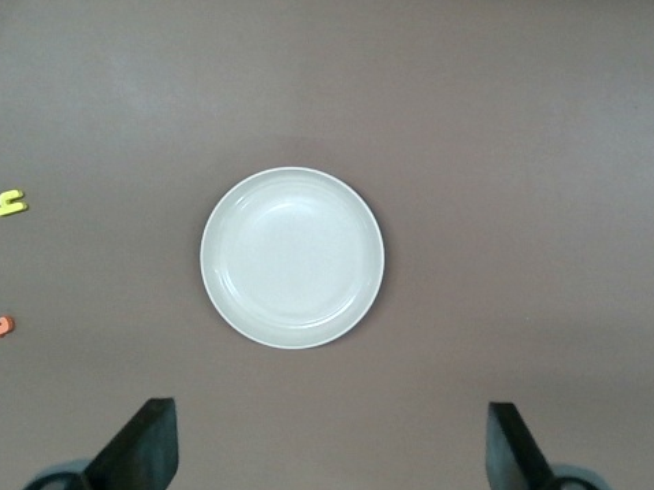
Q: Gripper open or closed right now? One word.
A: Open
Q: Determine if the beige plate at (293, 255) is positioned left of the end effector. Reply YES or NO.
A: YES.
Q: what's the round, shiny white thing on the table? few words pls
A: A white plate
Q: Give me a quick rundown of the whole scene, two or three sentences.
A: A round white plate sits near the middle of a plain grey-brown surface. A yellow piece and an orange-red piece are partly cut off at the left edge. Two dark gripper fingers reach in from the bottom corners.
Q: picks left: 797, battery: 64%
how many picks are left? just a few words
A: 797 picks
